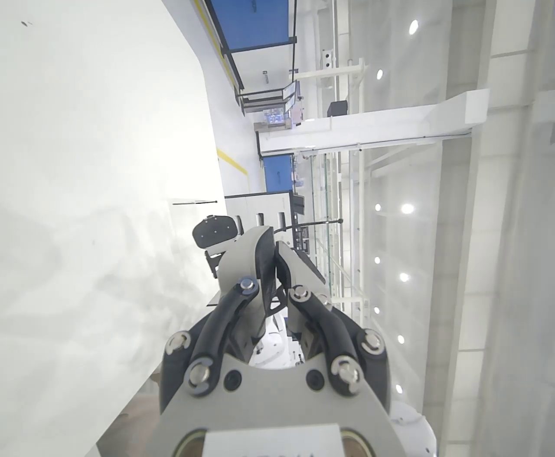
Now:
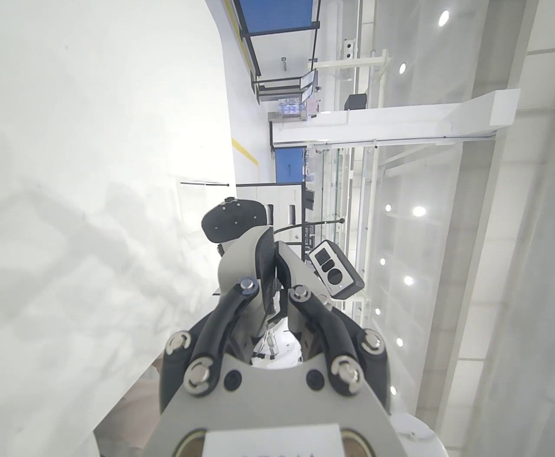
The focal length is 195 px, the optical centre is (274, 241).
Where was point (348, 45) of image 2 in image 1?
[327, 55]
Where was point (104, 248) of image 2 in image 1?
[106, 264]
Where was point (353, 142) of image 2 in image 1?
[338, 146]
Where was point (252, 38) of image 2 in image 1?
[233, 54]
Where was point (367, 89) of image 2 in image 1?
[348, 96]
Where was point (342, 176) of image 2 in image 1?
[330, 180]
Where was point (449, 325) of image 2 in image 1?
[447, 318]
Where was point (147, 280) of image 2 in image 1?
[145, 291]
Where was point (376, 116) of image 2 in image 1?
[358, 121]
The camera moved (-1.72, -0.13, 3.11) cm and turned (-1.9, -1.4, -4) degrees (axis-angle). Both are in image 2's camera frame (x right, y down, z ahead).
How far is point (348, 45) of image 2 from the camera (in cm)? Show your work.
In image 1: (327, 55)
Lens distortion: small
With the camera's turn undone = (327, 55) rotated by (1.9, 1.4, 4) degrees = (348, 45)
Disparity in x = 348 - 348 = 0 px, too small to triangulate
Depth by eye ≈ 347.1 cm
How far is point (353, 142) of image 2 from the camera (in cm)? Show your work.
In image 1: (338, 146)
Lens distortion: small
With the camera's turn undone = (338, 146) rotated by (1.9, 1.4, 4) degrees = (351, 142)
Disparity in x = 351 - 353 = -2 px, too small to triangulate
Depth by eye ≈ 357.0 cm
